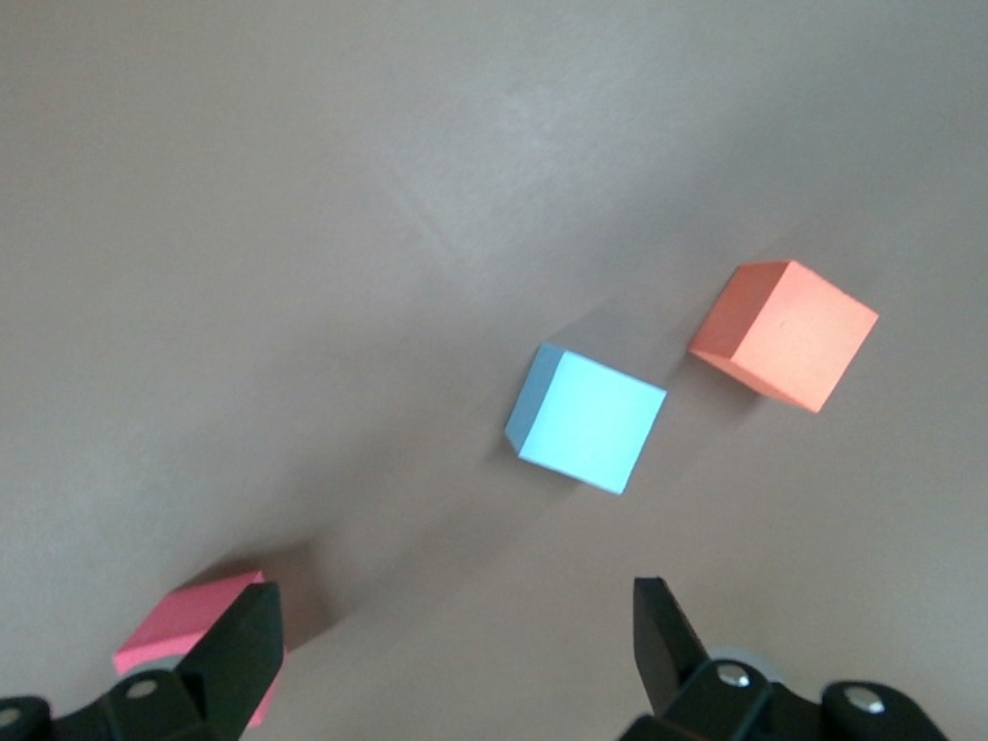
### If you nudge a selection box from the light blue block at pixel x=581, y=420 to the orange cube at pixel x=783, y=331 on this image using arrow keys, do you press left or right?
right

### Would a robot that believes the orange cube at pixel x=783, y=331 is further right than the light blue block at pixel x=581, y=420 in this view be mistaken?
no

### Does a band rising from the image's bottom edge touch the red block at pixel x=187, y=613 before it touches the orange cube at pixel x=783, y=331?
yes

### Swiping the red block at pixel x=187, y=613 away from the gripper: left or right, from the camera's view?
left

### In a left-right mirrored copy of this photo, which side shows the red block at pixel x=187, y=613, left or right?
right

